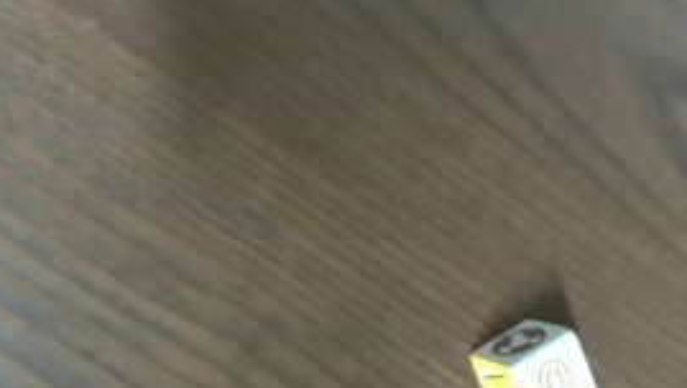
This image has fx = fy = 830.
**Question:** How far from the surface at x=527, y=330 is the surface at x=547, y=292? Tell me briefly.
**Answer:** The straight-line distance between the surface at x=547, y=292 and the surface at x=527, y=330 is 2.3 cm.

**Question:** How far do you reckon the surface at x=509, y=294 is from the surface at x=328, y=307? Tell me briefly.
**Answer:** Going straight from the surface at x=509, y=294 to the surface at x=328, y=307 covers 7.8 cm.

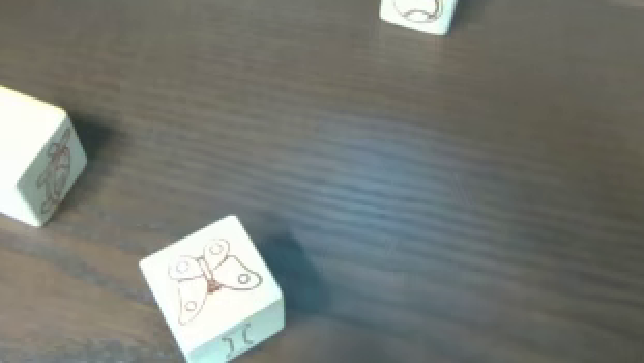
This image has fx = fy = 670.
**Question:** How far from the surface at x=527, y=48 is the surface at x=328, y=287? Tell me briefly.
**Answer:** The straight-line distance between the surface at x=328, y=287 and the surface at x=527, y=48 is 13.1 cm.

**Question:** How far do you reckon the surface at x=170, y=117 is from the surface at x=272, y=193? Tell me briefly.
**Answer:** Going straight from the surface at x=170, y=117 to the surface at x=272, y=193 covers 5.0 cm.

